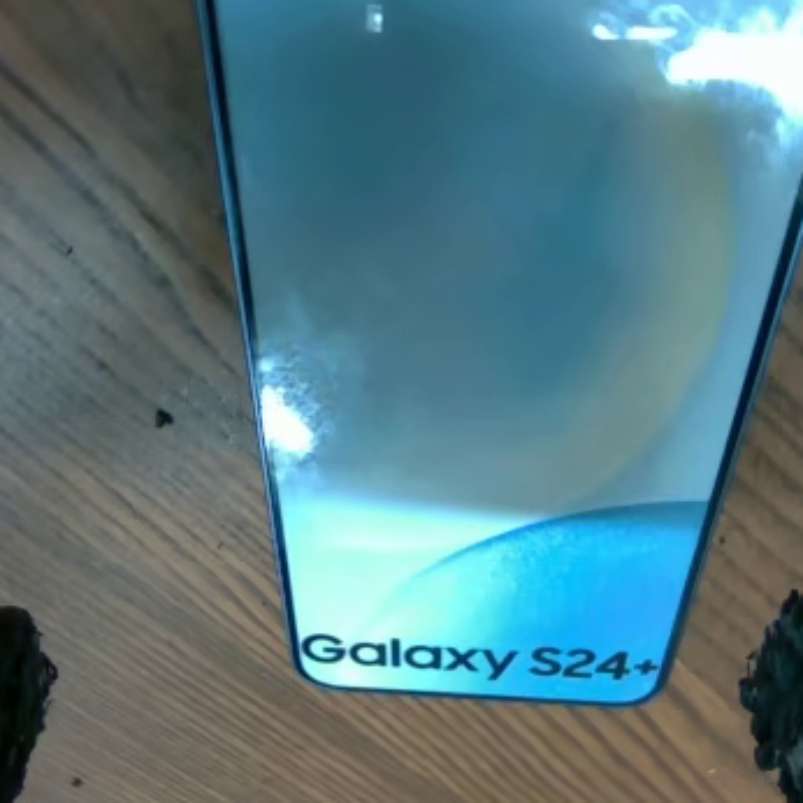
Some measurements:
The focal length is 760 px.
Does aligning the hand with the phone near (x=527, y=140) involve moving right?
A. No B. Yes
B.
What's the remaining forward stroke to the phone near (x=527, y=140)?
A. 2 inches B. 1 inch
B.
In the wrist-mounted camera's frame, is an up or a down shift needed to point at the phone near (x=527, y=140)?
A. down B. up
B.
